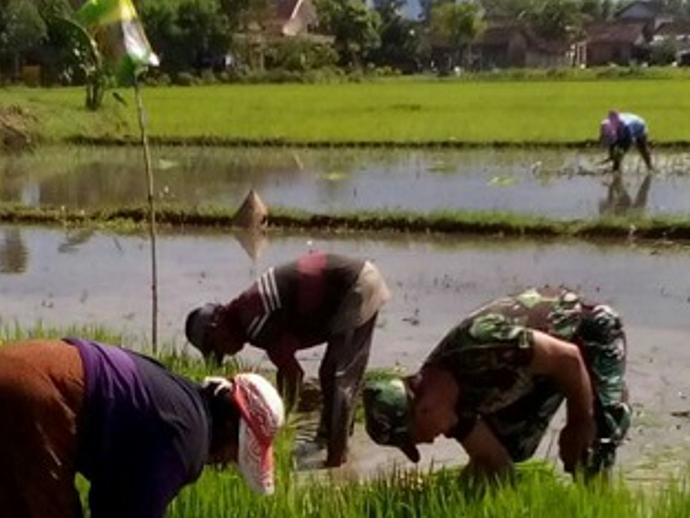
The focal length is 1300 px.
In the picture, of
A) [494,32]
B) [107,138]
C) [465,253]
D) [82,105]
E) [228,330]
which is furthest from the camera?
[494,32]

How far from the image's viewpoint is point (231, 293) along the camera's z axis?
9.64 metres

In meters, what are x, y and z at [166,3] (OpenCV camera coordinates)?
(-5.93, -8.47, 43.47)

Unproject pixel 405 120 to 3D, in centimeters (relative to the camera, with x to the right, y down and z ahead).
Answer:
(115, -264, 2532)

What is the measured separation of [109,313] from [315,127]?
15.6m

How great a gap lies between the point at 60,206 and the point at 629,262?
701cm

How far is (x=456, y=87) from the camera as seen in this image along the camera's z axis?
39972 millimetres

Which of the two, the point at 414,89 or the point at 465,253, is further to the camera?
the point at 414,89

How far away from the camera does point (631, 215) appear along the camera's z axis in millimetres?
12477

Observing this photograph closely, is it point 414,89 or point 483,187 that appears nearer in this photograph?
point 483,187

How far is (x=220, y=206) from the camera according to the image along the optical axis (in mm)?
14007

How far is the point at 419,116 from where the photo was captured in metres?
26.5

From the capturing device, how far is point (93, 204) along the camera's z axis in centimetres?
1549

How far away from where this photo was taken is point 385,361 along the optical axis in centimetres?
726

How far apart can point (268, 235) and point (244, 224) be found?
27cm

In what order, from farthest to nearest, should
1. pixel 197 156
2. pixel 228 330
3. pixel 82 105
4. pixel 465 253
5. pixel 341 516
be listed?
pixel 82 105, pixel 197 156, pixel 465 253, pixel 228 330, pixel 341 516

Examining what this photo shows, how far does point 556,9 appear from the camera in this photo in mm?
69295

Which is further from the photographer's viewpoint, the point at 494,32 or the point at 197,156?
the point at 494,32

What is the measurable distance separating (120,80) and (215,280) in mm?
3504

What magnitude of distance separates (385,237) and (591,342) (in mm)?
8218

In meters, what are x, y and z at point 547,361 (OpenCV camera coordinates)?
(0.55, 0.28, 3.59)

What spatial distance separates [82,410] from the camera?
2.87m

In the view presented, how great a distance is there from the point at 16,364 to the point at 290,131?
68.0 feet
